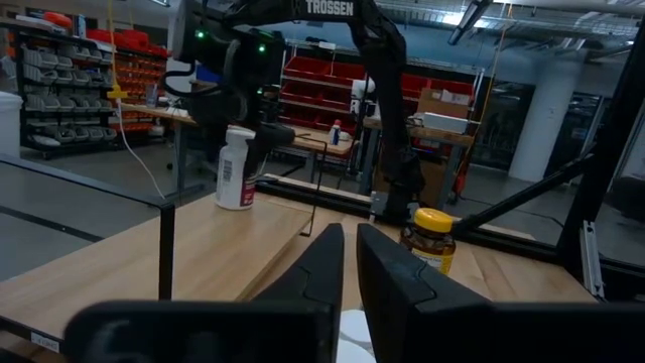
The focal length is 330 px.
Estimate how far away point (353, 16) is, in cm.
52.1
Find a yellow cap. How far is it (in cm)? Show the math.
Pixel: (433, 220)
Opposite edges: (414, 215), (451, 224)
Span in the image = √((451 - 414)² + (224 - 215)²) = 38 px
Physical span ≈ 4.7 cm
Depth = focal length × physical span / span in the image = 330 × 4.7 / 38 = 40.8 cm
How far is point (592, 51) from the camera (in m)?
4.180
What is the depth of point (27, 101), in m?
3.227
